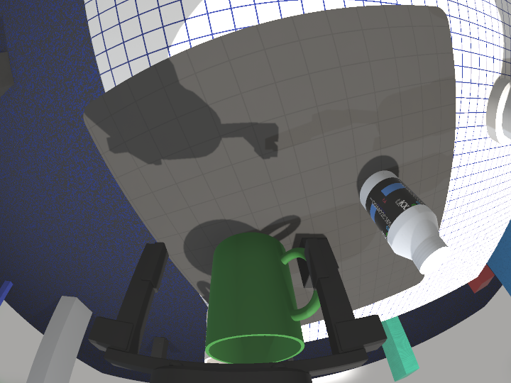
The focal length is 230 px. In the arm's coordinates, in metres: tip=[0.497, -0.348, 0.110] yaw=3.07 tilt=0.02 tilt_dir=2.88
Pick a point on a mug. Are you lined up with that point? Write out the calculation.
Mug: at (254, 302)
Spot straight below the gripper: (236, 175)
Offset right in the picture: about 0.011 m
Offset up in the picture: about -0.067 m
Picture right, in the arm's axes = (cos(yaw), sin(yaw)) = (cos(3.07), sin(3.07)) = (-0.997, 0.072)
Picture up, in the arm's axes = (-sin(yaw), cos(yaw)) = (-0.072, -0.997)
Move = offset right * picture right + offset up * picture up = 0.011 * (-0.997, 0.072) + (-0.067) * (-0.072, -0.997) = (-0.006, 0.068) m
Goal = tip + move = (0.497, -0.348) + (-0.006, 0.068) = (0.491, -0.280) m
Length of the move = sqrt((-0.006)^2 + 0.068^2) = 0.068 m
Lined up (within 0.02 m)? 0.068 >= 0.02, so no
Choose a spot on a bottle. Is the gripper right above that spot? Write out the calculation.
Bottle: at (404, 220)
Spot straight below the gripper: (236, 175)
Offset right in the picture: about 0.130 m
Offset up in the picture: about -0.008 m
Picture right, in the arm's axes = (cos(yaw), sin(yaw)) = (cos(3.07), sin(3.07)) = (-0.997, 0.072)
Picture up, in the arm's axes = (-sin(yaw), cos(yaw)) = (-0.072, -0.997)
Move = offset right * picture right + offset up * picture up = 0.130 * (-0.997, 0.072) + (-0.008) * (-0.072, -0.997) = (-0.129, 0.017) m
Goal = tip + move = (0.497, -0.348) + (-0.129, 0.017) = (0.368, -0.331) m
Length of the move = sqrt((-0.129)^2 + 0.017^2) = 0.130 m
Lined up (within 0.02 m)? 0.130 >= 0.02, so no
